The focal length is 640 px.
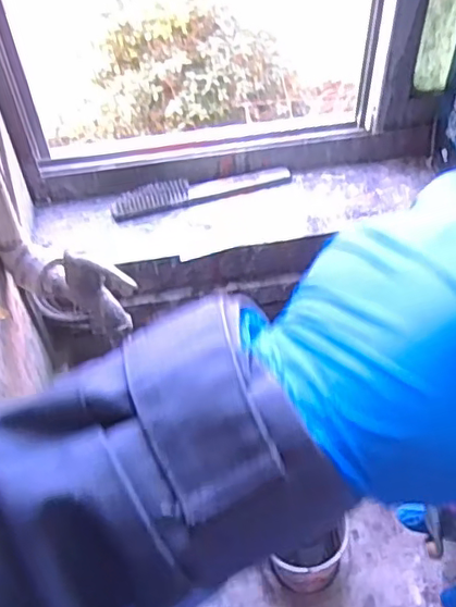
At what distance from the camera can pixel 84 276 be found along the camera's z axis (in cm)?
47.8

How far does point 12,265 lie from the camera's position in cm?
52.1

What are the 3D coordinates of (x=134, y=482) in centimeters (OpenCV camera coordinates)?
(-2.5, 4.7, 17.0)

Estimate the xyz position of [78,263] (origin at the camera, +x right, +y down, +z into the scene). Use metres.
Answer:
(-0.110, -0.030, 0.475)

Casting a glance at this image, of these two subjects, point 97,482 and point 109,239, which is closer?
point 97,482

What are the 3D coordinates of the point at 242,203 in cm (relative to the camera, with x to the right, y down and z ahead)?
(1.6, -10.9, 69.6)

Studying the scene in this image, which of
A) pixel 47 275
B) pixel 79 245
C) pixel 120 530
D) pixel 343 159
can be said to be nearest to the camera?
pixel 120 530

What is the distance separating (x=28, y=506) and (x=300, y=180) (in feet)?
1.963

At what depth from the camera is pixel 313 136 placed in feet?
2.363

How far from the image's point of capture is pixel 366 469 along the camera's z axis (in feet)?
0.564

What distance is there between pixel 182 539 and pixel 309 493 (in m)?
0.036

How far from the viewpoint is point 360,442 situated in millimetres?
171

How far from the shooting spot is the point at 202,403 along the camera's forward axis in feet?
0.565

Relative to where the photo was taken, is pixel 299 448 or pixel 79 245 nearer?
pixel 299 448

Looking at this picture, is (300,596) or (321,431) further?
(300,596)

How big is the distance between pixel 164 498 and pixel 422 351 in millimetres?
80

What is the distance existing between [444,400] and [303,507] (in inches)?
1.89

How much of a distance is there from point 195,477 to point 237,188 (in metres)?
0.567

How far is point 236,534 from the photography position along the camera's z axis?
175 millimetres

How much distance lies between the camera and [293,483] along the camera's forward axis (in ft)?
0.557

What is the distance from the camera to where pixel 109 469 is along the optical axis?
0.563 feet

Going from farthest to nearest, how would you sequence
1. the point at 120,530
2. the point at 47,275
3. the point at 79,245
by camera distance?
the point at 79,245, the point at 47,275, the point at 120,530
